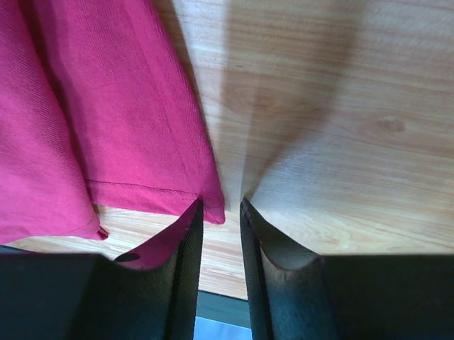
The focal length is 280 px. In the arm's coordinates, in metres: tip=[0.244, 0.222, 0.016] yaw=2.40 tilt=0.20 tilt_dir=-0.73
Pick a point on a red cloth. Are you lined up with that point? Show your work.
Red cloth: at (101, 118)
Going straight down, the gripper lands at: (221, 206)
Gap right in the picture ≈ -0.052 m
Gap up in the picture ≈ 0.053 m
Picture right, in the arm's axes = (cos(yaw), sin(yaw)) = (cos(2.40), sin(2.40)) = (-0.737, 0.675)
Picture up, in the arm's axes = (-sin(yaw), cos(yaw)) = (-0.675, -0.737)
Move = gap right × picture right + gap up × picture up = -0.052 × (-0.737, 0.675) + 0.053 × (-0.675, -0.737) = (0.003, -0.074) m
New position = tip + move = (0.244, 0.222) + (0.003, -0.074) = (0.247, 0.148) m
Length of the move = √(0.003² + (-0.074)²) = 0.074 m
Lined up (within 0.02 m)? 0.074 ≥ 0.02, so no
